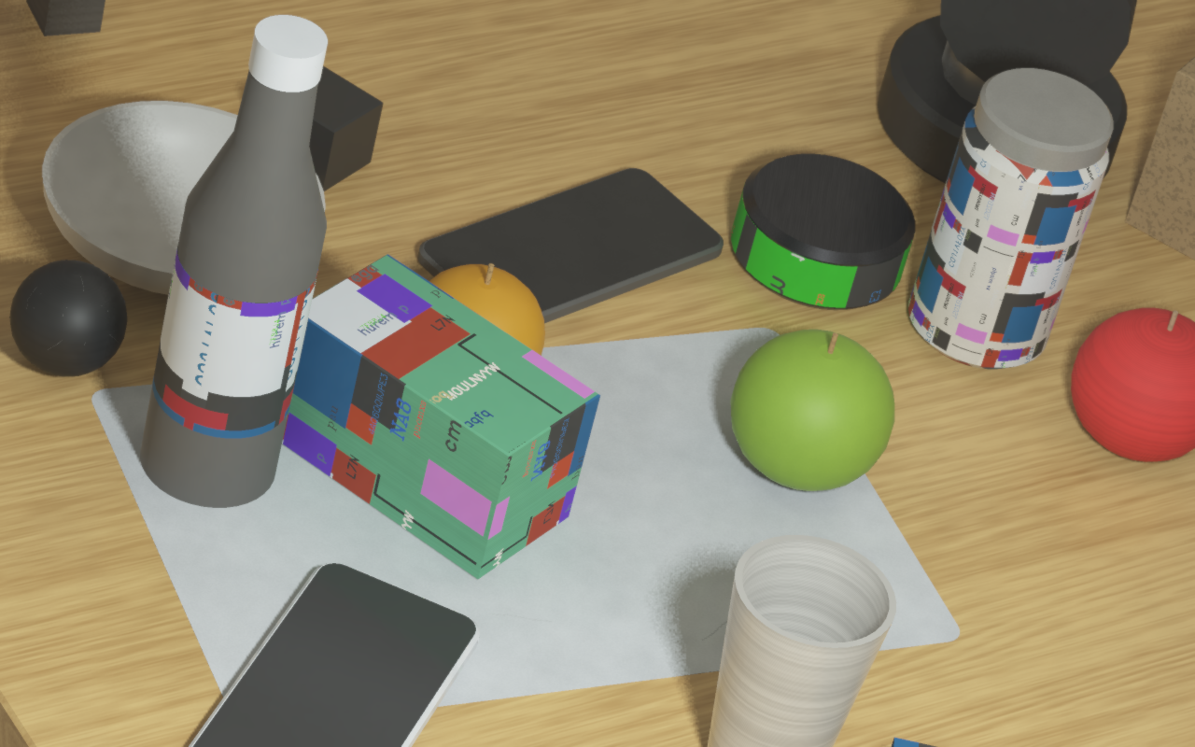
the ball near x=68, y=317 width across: 0.05 m.
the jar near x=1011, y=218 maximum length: 0.14 m.
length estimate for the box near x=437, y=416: 0.14 m.
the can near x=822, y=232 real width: 0.08 m.
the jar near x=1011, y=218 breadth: 0.07 m.
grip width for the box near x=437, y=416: 0.10 m.
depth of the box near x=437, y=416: 1.96 m.
